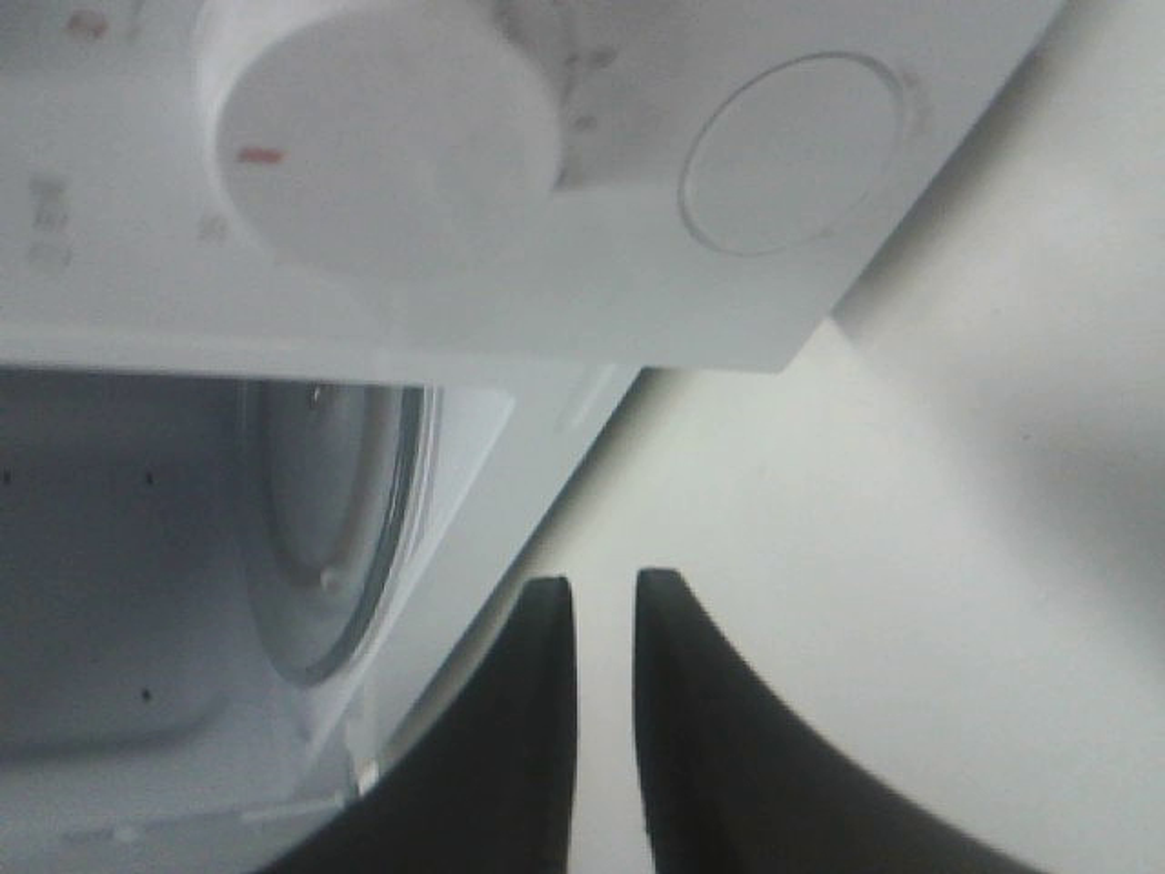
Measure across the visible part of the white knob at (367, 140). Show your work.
True size: about 3.4 cm
Opposite edges: (217, 140), (559, 140)
Size in the image = 559 - 217 = 342 px
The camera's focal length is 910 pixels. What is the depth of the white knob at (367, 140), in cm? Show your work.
Depth = focal length * true size / size in the image = 910 * 3.4 / 342 = 9.0 cm
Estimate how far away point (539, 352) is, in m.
0.15
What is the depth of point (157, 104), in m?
0.10
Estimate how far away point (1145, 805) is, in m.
0.13
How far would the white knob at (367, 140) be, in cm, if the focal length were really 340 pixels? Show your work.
Depth = focal length * true size / size in the image = 340 * 3.4 / 342 = 3.4 cm
